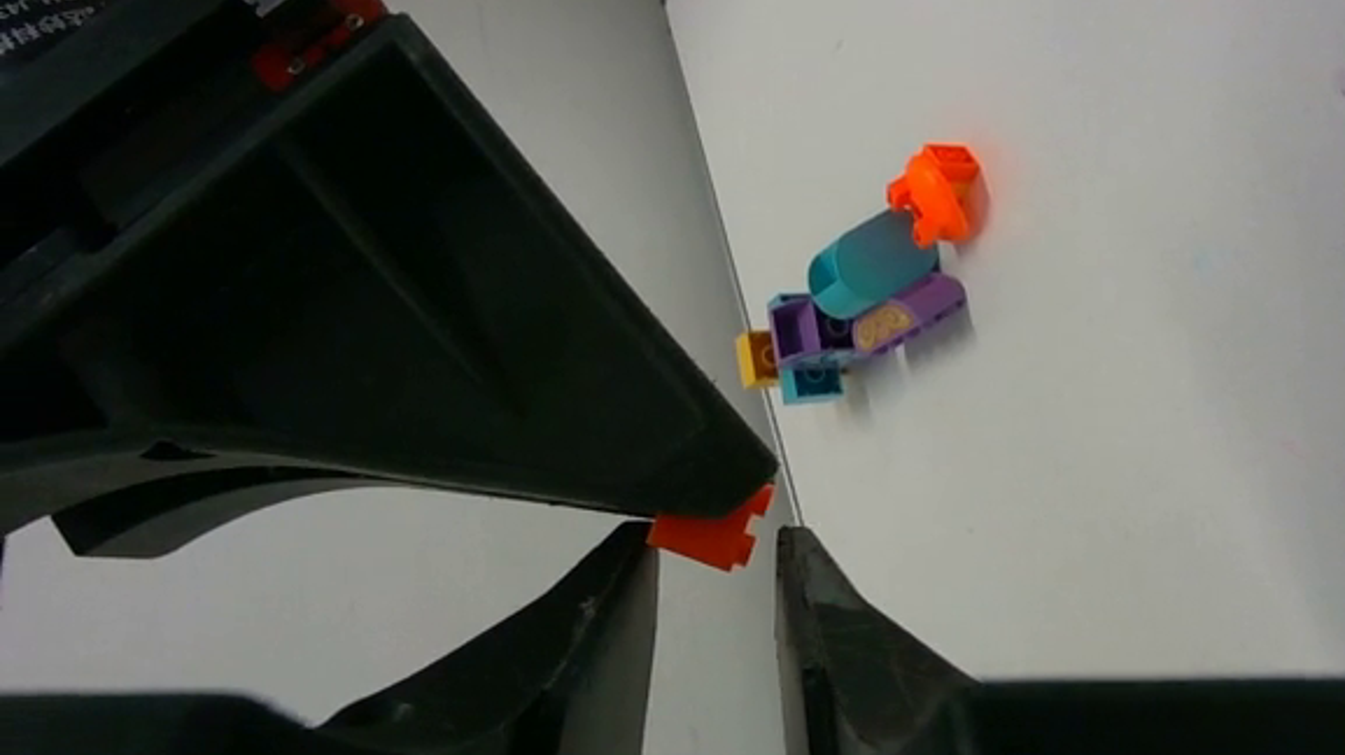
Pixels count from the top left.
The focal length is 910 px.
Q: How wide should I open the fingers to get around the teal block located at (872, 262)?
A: Close to 37 mm.
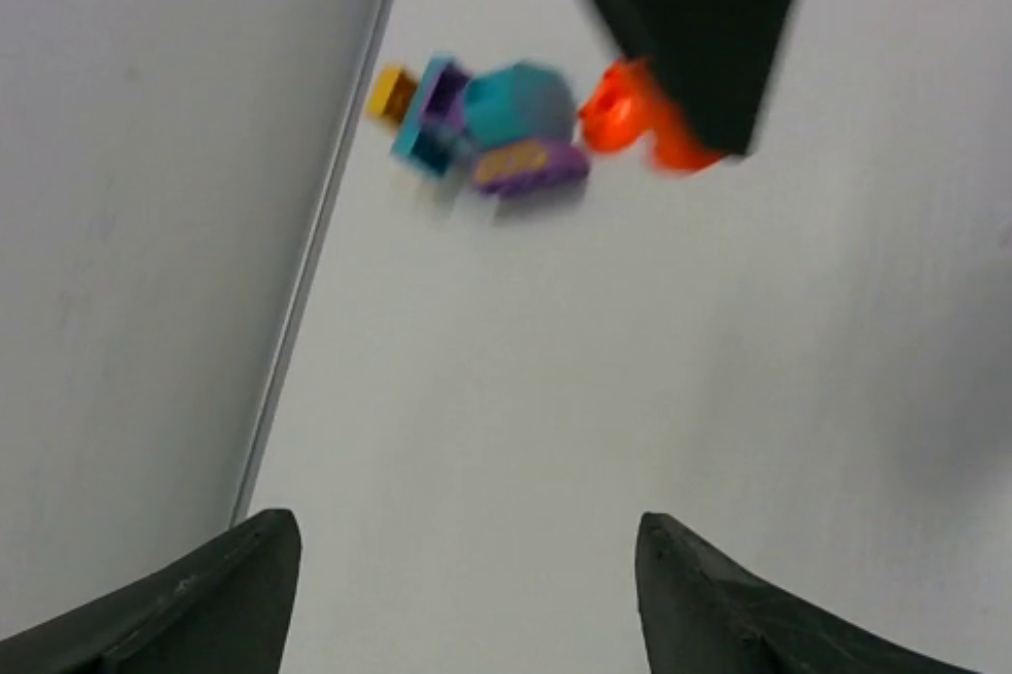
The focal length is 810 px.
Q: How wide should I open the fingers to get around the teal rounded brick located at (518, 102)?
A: Close to 35 mm.
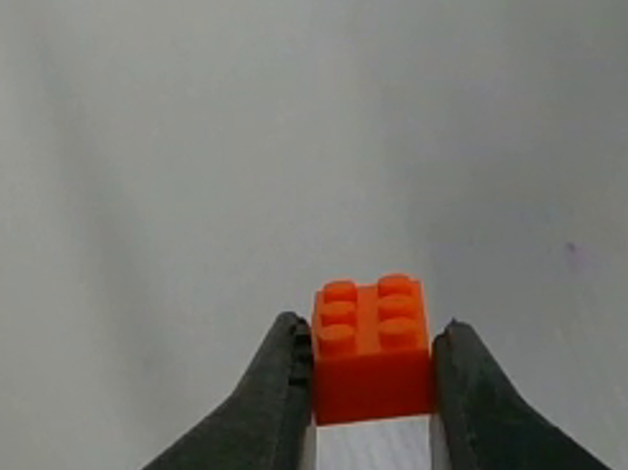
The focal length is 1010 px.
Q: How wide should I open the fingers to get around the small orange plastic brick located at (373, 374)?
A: Close to 14 mm.
